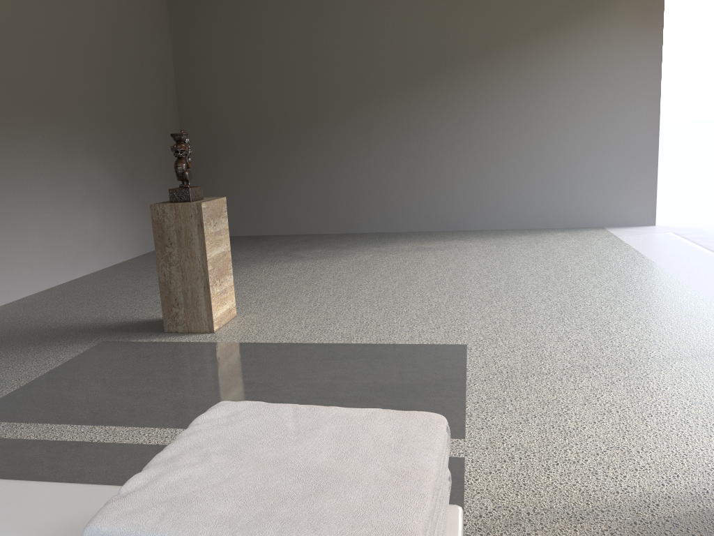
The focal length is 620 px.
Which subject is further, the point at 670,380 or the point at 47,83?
the point at 47,83

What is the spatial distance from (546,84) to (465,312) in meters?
3.51

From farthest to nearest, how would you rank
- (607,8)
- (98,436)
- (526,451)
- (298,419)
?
(607,8) → (98,436) → (526,451) → (298,419)

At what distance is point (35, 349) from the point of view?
3.19m

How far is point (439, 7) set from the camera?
6.07 m

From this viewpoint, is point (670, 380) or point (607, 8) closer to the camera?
point (670, 380)

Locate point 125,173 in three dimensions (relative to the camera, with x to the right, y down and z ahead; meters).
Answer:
(-2.14, -0.81, 5.71)

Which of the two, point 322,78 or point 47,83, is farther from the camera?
point 322,78

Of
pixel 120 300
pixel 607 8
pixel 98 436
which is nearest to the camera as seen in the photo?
pixel 98 436

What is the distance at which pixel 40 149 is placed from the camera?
4594mm

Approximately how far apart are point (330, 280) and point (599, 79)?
3501mm

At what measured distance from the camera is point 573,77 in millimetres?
5981

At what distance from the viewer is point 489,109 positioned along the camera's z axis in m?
6.18

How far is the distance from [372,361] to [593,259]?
2632 millimetres

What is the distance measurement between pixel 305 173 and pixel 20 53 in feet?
9.66

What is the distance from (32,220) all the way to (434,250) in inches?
125

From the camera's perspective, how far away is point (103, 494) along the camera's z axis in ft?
2.79

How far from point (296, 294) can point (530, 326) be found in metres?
1.58

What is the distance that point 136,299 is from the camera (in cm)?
415

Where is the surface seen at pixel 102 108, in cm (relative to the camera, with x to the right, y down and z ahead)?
(-221, -133, 537)

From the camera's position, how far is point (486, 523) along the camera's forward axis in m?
1.56

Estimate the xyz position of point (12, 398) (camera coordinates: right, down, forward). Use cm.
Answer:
(-141, 56, 254)

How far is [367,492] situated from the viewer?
60cm
